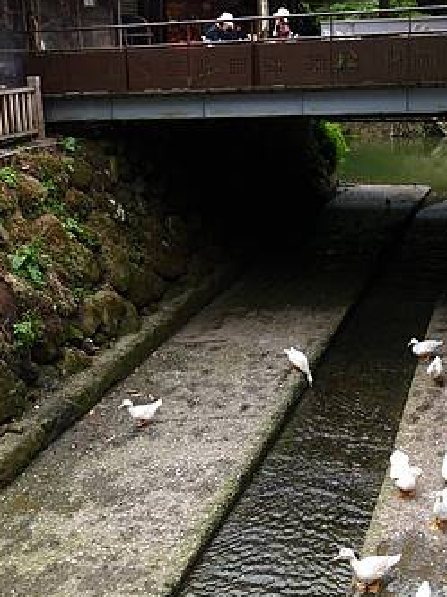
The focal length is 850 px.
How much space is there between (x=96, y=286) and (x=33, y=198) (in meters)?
1.58

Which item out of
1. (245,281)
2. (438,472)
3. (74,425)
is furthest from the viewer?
(245,281)

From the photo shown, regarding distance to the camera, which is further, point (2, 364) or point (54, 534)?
point (2, 364)

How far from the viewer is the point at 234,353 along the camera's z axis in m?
12.9

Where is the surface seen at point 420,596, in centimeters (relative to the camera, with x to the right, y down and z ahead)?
(153, 231, 636)

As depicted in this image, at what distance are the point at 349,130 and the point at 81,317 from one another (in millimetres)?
30859

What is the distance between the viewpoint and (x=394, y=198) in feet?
79.4

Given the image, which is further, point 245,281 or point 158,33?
point 158,33

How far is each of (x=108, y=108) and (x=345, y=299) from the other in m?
5.33

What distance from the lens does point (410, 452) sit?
9.44 metres

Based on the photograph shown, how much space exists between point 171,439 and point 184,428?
1.04 feet

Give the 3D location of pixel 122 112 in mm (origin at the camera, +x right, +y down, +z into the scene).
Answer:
(-1720, -3190, 14970)

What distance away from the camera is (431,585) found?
7.07m

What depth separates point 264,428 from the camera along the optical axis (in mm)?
10249

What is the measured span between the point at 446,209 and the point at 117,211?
11559mm

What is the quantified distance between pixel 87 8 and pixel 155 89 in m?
5.59

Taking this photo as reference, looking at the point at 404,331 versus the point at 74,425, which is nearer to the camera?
the point at 74,425

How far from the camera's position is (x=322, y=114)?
14055 mm

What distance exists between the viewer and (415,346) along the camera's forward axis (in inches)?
472

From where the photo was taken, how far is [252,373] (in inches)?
475

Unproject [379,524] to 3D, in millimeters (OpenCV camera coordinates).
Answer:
(1517, 2189, 8022)

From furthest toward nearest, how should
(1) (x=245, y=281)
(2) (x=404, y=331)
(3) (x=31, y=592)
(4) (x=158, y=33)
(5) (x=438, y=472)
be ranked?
(4) (x=158, y=33)
(1) (x=245, y=281)
(2) (x=404, y=331)
(5) (x=438, y=472)
(3) (x=31, y=592)

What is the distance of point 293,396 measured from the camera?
11.3 metres
